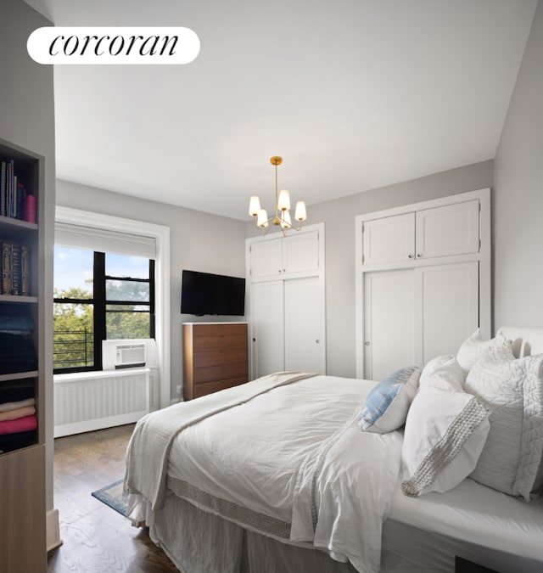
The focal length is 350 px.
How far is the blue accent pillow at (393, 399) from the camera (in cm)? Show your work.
Edge pixels: (404, 368), (379, 433)
Actual size ≈ 32.8 cm
Size in pixels = √((404 - 379)² + (433 - 368)²) = 70 px
Depth = focal length · actual size / size in pixels = 350 · 32.8 / 70 = 164.0 cm
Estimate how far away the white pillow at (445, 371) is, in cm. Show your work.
Edge pixels: (419, 376), (465, 376)
Actual size ≈ 21.2 cm
Size in pixels = 465 - 419 = 46 px
Depth = focal length · actual size / size in pixels = 350 · 21.2 / 46 = 161.3 cm
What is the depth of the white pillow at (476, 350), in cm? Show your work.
Edge pixels: (493, 339), (463, 371)
Actual size ≈ 23.7 cm
Size in pixels = √((493 - 463)² + (371 - 339)²) = 44 px
Depth = focal length · actual size / size in pixels = 350 · 23.7 / 44 = 188.5 cm
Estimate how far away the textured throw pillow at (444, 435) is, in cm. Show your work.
Edge pixels: (442, 389), (442, 493)
Actual size ≈ 34.4 cm
Size in pixels = 493 - 389 = 104 px
Depth = focal length · actual size / size in pixels = 350 · 34.4 / 104 = 115.8 cm
